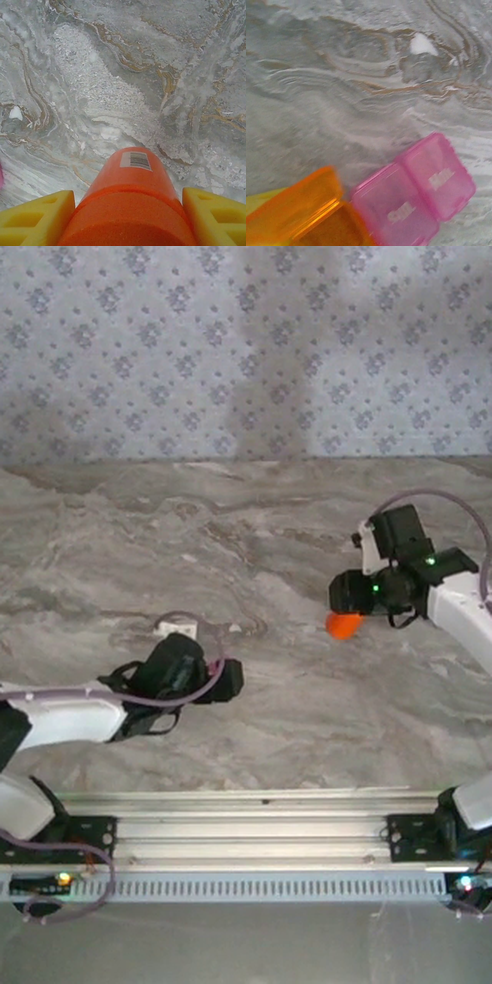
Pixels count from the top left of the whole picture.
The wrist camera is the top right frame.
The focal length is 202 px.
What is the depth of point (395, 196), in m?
0.091
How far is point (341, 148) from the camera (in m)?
0.109
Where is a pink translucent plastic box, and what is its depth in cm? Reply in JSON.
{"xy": [416, 190], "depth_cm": 9.5}
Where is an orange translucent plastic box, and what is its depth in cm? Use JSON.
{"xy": [294, 216], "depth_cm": 8.2}
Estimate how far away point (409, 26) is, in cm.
14.4
